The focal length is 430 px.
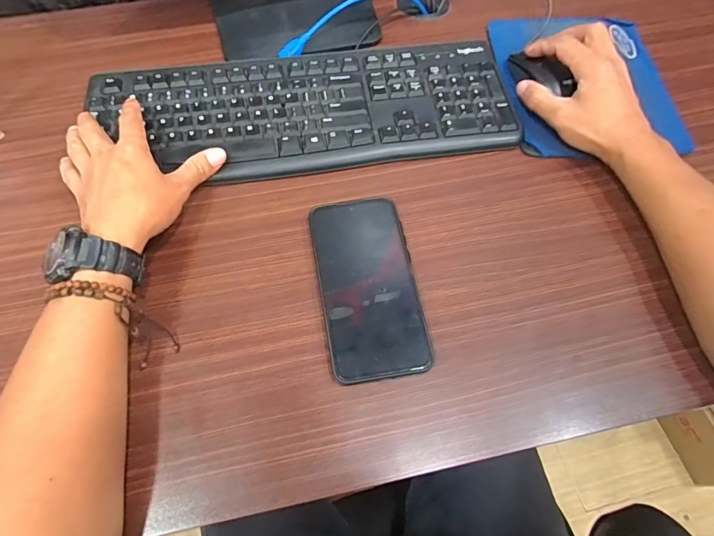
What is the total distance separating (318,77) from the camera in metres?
0.454

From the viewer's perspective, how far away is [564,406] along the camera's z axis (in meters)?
0.342

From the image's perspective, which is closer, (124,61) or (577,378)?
(577,378)

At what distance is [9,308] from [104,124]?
0.195 metres

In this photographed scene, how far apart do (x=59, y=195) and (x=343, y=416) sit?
1.124 feet

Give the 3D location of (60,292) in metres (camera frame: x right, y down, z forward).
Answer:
(-0.202, 0.016, 0.279)

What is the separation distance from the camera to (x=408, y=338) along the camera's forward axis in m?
0.342

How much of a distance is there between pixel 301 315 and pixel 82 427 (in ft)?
0.562

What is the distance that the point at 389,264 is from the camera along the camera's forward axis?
368mm

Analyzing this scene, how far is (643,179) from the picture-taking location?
1.281ft

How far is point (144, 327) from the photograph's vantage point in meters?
0.343

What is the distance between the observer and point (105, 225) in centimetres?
30.8

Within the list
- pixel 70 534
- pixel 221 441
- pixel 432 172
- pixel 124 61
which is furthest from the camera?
pixel 124 61

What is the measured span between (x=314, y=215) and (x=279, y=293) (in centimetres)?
7.7

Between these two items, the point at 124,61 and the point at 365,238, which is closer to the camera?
the point at 365,238

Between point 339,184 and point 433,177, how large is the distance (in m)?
0.094

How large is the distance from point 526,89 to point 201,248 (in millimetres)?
360

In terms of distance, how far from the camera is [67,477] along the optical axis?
9.51 inches

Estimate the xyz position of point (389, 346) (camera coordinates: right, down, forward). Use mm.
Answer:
(24, 61, 339)

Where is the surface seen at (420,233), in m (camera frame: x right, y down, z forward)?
(0.058, -0.032, 0.400)

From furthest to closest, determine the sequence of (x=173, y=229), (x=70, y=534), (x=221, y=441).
(x=173, y=229) → (x=221, y=441) → (x=70, y=534)

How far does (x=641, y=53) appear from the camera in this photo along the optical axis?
0.517m

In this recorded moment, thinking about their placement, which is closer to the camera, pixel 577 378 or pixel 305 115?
pixel 577 378
